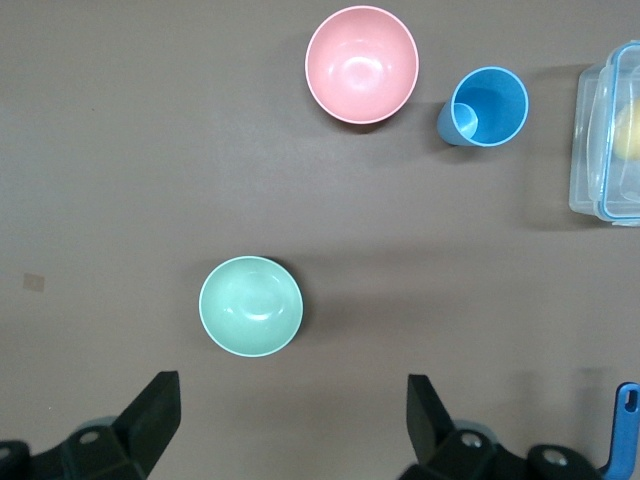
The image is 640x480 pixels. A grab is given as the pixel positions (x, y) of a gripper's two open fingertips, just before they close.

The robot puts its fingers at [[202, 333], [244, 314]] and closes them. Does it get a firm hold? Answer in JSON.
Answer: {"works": true}

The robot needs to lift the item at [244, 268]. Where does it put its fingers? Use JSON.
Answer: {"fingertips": [[208, 343], [252, 303]]}

